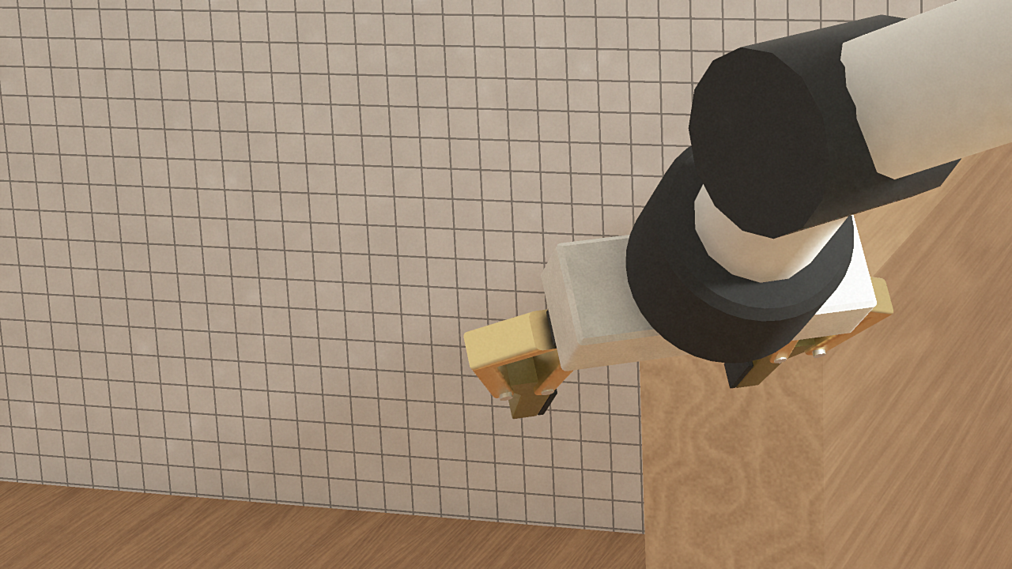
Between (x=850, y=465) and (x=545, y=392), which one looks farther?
(x=850, y=465)

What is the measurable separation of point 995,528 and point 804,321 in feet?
4.576

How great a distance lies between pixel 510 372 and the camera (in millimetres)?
850

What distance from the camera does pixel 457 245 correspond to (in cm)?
285.2

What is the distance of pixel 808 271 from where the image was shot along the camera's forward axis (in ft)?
2.466

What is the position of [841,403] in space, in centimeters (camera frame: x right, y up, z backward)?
(21.8, -7.7, -159.2)

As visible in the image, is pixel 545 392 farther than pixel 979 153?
No

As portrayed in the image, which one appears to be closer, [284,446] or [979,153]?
[979,153]

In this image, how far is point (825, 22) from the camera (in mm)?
2641

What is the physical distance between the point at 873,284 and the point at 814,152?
0.667ft

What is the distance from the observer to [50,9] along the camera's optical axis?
292.8cm

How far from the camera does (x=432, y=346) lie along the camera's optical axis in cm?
290.1

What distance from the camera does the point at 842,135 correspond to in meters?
0.657

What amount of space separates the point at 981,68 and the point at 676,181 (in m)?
0.142

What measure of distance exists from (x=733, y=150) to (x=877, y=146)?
42 millimetres

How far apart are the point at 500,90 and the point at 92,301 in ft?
2.008

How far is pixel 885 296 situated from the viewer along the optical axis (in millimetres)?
855

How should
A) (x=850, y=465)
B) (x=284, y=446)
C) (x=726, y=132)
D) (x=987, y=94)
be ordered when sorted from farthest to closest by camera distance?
(x=284, y=446)
(x=850, y=465)
(x=726, y=132)
(x=987, y=94)

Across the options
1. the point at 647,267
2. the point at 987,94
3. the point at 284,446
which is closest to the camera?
the point at 987,94

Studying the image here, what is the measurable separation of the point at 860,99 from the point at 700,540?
977mm

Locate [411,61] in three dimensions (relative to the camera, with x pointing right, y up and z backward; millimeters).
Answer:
(-108, 255, -2803)

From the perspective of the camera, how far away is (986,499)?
2.060 m

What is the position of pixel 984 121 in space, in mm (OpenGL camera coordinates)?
(125, 43, -641)
